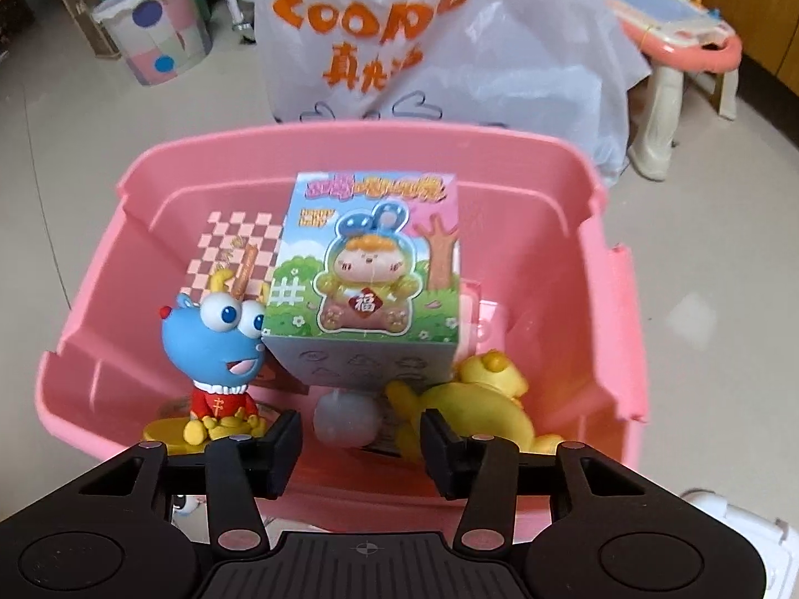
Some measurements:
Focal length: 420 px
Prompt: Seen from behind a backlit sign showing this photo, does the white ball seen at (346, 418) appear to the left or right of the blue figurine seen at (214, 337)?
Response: left

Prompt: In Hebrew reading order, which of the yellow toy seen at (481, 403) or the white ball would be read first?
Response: the yellow toy

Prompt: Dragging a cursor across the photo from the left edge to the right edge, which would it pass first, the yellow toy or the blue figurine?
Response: the blue figurine

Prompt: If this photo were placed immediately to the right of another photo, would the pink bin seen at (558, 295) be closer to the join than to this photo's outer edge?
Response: no

